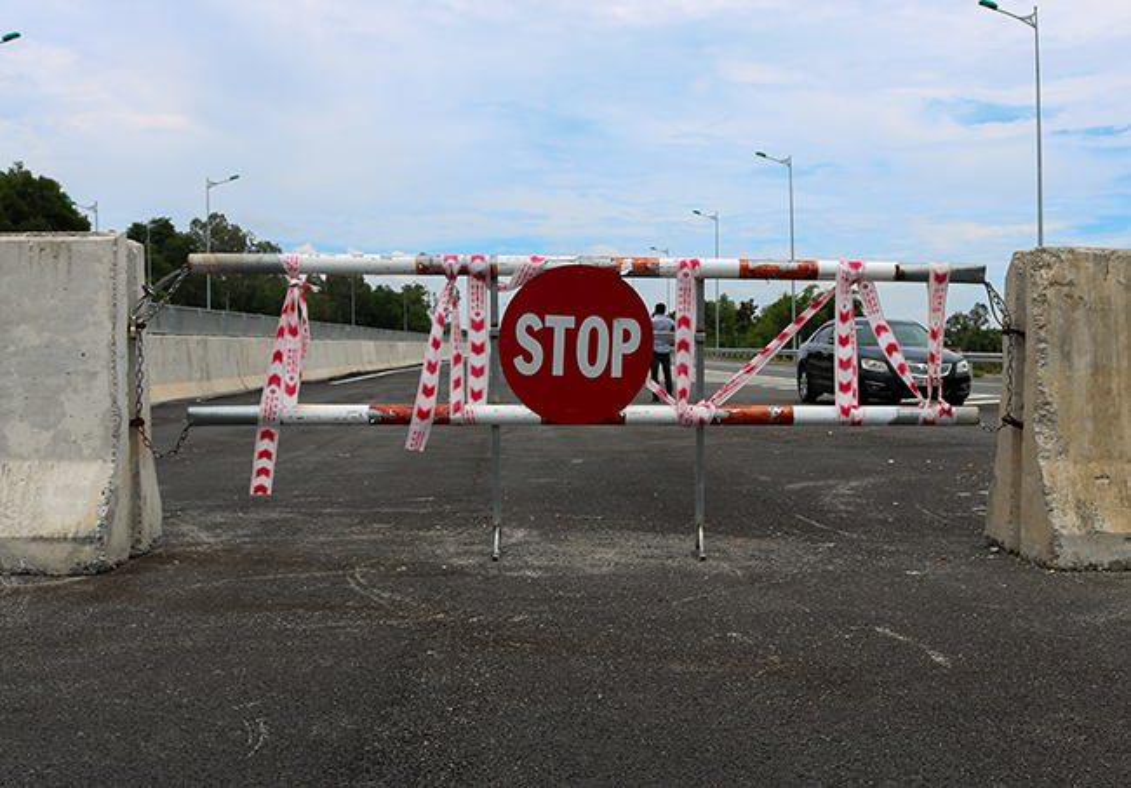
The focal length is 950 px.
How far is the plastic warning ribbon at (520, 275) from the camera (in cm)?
529.3
